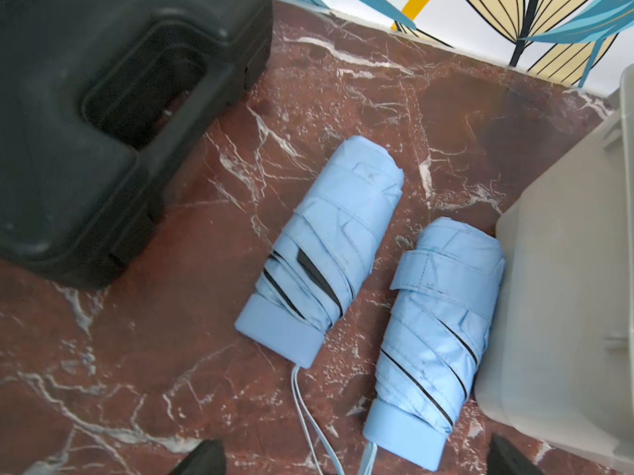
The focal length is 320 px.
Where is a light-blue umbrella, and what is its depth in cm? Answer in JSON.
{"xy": [449, 274], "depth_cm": 22.3}
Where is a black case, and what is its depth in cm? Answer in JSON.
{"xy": [44, 80], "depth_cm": 16.1}
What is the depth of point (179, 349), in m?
0.202
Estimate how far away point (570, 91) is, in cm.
39.5
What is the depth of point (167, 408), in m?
0.191
